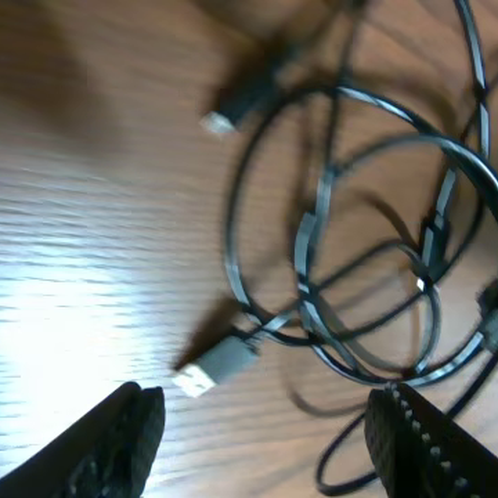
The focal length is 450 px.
Is the gap between the fingertips and the plug at pixel (231,357) smaller than 1 in? (yes/no)
=> no
